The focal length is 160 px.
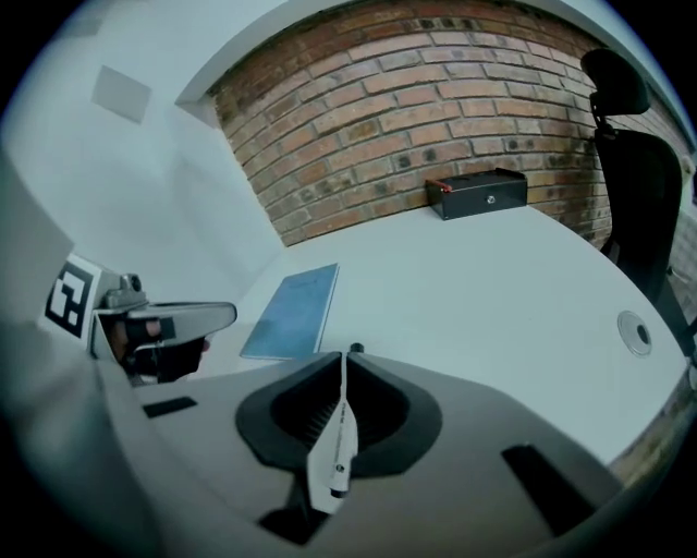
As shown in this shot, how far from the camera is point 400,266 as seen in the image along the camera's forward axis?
0.277 m

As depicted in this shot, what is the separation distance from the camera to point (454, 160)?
1.209 ft

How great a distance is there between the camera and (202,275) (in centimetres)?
34.8

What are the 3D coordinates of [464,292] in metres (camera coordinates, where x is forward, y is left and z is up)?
(0.185, -0.150, -0.023)

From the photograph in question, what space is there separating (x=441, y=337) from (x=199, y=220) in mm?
581

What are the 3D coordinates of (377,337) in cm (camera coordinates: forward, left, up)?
(18.8, -3.6, -7.5)

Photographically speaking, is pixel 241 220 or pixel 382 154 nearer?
pixel 382 154

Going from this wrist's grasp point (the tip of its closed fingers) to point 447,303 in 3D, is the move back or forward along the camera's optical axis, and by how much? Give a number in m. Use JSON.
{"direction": "forward", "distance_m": 0.077}

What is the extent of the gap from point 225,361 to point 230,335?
0.234 ft

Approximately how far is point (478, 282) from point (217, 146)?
78.1 cm

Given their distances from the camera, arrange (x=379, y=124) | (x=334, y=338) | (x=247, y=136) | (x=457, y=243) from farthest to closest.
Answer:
(x=247, y=136) > (x=379, y=124) > (x=457, y=243) > (x=334, y=338)

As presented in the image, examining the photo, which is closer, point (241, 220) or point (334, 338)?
point (334, 338)

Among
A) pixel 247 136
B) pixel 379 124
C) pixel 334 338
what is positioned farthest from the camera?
pixel 247 136

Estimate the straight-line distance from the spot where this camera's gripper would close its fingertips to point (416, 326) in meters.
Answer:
0.113

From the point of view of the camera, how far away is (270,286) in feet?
1.327

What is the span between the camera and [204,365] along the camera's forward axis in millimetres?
248

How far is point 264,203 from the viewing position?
540 mm

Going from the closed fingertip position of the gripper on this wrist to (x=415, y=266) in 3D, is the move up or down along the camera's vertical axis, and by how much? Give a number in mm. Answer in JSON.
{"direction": "up", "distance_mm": 67}

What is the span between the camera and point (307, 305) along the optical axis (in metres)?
0.269

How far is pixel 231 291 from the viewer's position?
0.416 m

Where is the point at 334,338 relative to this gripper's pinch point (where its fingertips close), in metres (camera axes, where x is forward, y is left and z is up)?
(0.100, 0.010, -0.030)

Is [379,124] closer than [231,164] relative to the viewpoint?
Yes

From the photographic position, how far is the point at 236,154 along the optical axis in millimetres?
438

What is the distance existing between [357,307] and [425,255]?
0.502 ft

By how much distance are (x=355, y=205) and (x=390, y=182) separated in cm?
12.9

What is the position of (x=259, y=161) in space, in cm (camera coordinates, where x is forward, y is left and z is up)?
(45.2, 29.5, 38.0)

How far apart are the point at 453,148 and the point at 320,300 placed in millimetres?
533
